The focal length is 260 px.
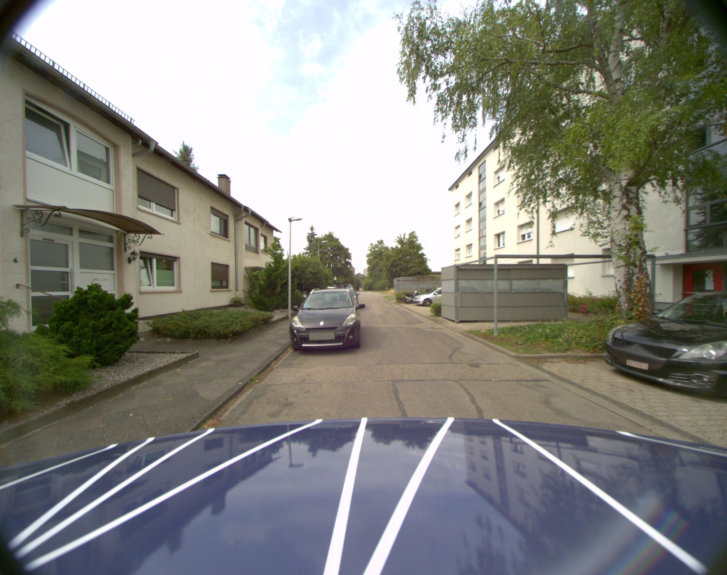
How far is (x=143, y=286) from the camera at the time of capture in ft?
29.4

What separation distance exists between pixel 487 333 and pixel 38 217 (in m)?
11.8

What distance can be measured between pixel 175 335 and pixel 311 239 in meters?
43.3

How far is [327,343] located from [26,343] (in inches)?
169

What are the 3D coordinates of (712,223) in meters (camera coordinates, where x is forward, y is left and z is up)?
(9.85, -13.42, 2.58)

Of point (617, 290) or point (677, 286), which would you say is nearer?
point (617, 290)

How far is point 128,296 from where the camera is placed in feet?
24.0

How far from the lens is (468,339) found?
25.2 feet

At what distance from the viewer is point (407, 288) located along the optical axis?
85.2 ft

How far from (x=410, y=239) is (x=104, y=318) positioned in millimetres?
29008

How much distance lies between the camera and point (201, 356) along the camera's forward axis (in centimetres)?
585

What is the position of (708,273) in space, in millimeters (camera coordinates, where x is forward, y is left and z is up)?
(9033, -12145, 604)

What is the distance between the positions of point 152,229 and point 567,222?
20.4 metres

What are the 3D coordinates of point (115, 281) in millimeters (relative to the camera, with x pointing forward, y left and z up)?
(7029, 6878, 246)

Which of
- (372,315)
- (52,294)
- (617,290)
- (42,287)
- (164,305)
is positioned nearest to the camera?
(42,287)

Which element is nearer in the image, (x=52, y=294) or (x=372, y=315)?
(x=52, y=294)

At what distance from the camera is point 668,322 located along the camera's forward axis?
457 centimetres

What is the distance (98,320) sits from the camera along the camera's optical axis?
155 inches

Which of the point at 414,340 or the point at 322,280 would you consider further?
the point at 322,280

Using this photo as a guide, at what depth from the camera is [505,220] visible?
20.9 metres

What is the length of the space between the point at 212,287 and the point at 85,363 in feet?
32.7

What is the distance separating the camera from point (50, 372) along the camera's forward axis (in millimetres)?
2881

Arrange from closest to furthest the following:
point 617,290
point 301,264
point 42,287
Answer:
point 42,287, point 617,290, point 301,264
